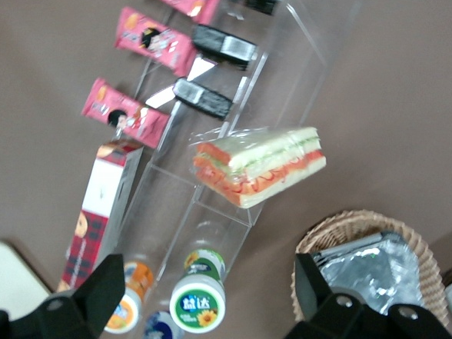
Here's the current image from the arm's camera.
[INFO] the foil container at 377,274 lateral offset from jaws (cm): 24 to the right
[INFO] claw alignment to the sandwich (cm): 3 to the right / 3 up
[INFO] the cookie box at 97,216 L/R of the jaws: left
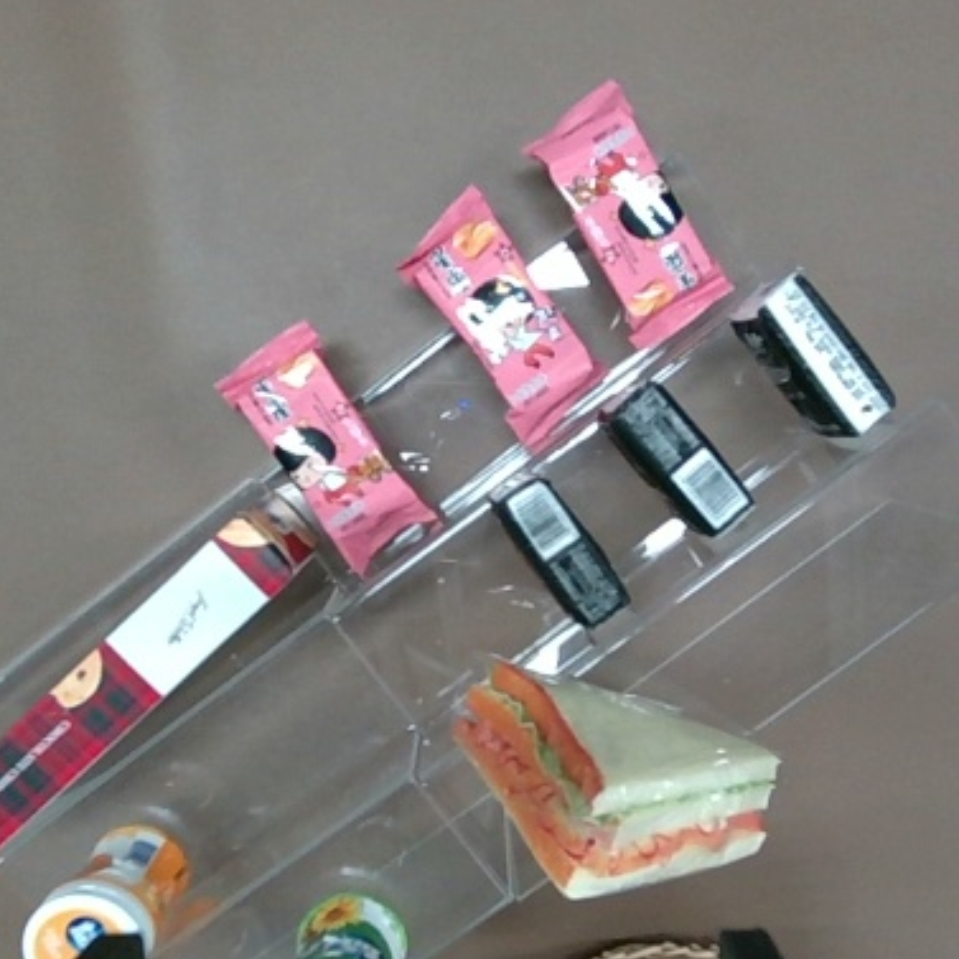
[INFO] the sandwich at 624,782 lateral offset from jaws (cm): 5 to the right
